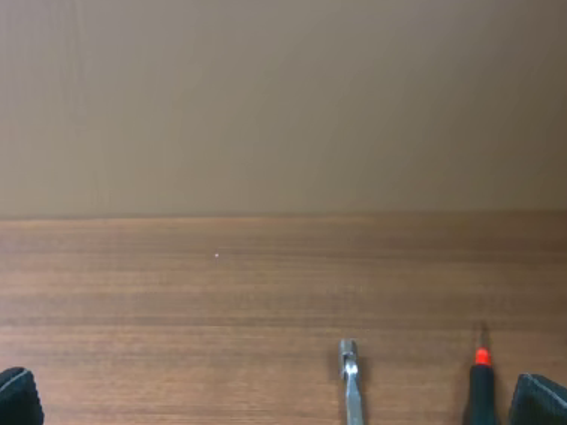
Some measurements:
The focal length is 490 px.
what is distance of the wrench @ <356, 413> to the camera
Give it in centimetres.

32.7

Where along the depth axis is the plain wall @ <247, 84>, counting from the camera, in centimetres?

57.4

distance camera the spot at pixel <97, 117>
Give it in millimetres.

586

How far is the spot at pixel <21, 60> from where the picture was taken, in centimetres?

55.6

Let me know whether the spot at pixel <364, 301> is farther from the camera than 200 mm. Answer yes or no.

yes

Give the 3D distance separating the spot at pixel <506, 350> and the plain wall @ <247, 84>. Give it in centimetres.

38.9

